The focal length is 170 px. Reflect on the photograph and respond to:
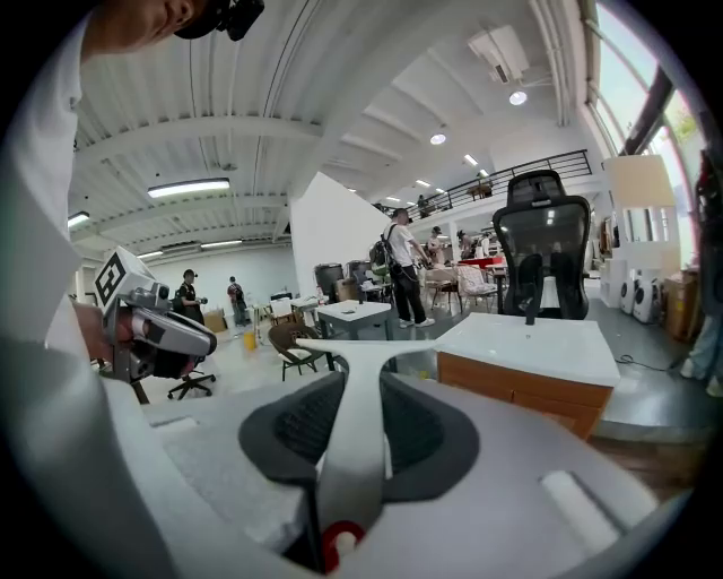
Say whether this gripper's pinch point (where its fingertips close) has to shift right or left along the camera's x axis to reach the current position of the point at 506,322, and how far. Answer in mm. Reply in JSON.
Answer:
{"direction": "right", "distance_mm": 647}

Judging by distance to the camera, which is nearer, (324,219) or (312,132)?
(312,132)

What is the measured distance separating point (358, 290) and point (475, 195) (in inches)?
216.42

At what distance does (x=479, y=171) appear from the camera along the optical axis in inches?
176.04

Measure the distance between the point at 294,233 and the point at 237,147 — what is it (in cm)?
163.2

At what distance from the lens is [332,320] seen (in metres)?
1.38

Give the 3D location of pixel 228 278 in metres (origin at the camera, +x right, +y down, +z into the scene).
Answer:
(-4.093, -0.272, 4.410)

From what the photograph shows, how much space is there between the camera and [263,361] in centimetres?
229.9

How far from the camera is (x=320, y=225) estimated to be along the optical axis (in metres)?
3.30

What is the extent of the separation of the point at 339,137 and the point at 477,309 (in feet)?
9.61

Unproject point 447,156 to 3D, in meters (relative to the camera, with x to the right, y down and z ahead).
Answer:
(2.959, -4.577, 4.727)

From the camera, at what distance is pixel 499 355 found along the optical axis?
1.405ft

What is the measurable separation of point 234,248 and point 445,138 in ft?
25.14

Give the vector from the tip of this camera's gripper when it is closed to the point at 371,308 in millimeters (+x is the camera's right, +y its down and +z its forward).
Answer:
(75, 121, 1327)

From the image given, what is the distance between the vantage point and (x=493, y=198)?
14.036ft

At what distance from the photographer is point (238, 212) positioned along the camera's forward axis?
3119 mm

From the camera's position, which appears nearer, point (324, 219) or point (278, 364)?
point (278, 364)

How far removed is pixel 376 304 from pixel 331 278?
202.9cm

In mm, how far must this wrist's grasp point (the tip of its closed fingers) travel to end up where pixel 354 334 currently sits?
1120

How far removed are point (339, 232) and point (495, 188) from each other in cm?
528.4

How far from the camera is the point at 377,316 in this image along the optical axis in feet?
4.26

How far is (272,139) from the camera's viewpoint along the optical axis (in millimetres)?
1588

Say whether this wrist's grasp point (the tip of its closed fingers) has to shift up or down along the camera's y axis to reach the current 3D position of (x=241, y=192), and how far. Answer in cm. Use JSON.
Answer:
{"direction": "up", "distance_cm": 180.2}

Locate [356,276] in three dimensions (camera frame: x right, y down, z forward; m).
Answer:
(-0.125, -0.209, 3.170)

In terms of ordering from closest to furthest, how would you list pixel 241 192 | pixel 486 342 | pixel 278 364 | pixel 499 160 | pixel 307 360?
pixel 486 342
pixel 307 360
pixel 278 364
pixel 241 192
pixel 499 160

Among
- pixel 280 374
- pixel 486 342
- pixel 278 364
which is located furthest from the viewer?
pixel 278 364

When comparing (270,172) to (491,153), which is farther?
(491,153)
